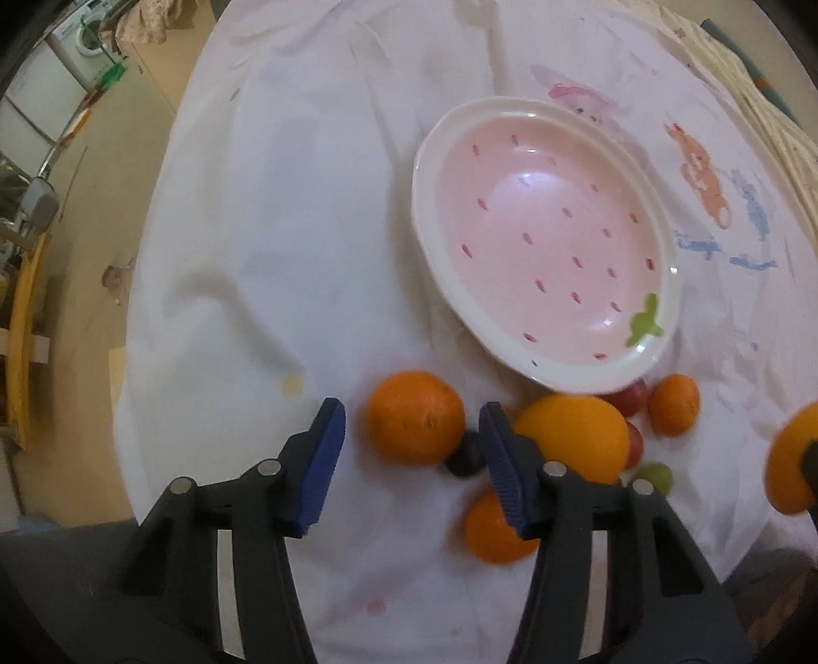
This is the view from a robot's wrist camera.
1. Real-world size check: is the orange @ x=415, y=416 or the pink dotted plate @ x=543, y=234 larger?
the pink dotted plate
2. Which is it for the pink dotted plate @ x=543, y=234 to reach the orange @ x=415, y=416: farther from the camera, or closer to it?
closer
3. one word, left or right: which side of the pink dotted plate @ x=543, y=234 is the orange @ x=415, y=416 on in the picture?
left
